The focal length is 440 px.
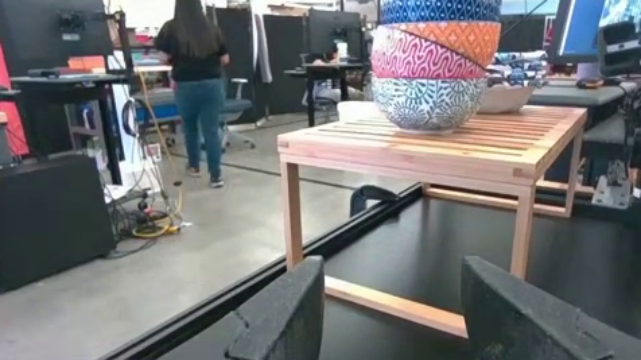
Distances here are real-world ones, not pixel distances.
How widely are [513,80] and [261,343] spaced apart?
549 millimetres

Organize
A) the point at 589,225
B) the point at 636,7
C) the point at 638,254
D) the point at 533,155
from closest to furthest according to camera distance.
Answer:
the point at 533,155
the point at 638,254
the point at 589,225
the point at 636,7

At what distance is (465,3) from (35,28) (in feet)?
10.27

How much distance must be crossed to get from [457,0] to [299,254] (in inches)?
12.06

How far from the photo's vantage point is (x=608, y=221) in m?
0.62

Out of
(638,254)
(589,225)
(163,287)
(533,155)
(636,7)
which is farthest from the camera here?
(163,287)

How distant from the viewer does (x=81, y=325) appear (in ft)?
6.57

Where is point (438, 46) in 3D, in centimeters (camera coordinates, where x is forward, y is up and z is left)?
(38.7, 11.9, -10.5)

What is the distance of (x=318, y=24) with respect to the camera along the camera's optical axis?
4.71m

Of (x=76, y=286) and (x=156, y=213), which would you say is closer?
(x=76, y=286)

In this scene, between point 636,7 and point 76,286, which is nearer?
point 636,7

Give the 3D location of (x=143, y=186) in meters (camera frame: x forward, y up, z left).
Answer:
(3.589, -0.058, 1.405)

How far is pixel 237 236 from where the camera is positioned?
2.94 metres

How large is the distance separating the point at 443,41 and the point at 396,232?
31.3 centimetres

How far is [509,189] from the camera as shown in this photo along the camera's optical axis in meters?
0.33

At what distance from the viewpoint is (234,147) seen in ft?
18.88

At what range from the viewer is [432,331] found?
0.40m

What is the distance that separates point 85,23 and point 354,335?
335.3 centimetres

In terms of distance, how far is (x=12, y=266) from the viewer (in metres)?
2.34

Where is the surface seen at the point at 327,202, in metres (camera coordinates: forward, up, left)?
(3.150, -0.167, -0.058)

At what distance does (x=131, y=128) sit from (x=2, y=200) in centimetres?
141.4

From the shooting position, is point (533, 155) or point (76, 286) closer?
point (533, 155)

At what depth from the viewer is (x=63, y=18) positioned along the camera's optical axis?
2.94 meters
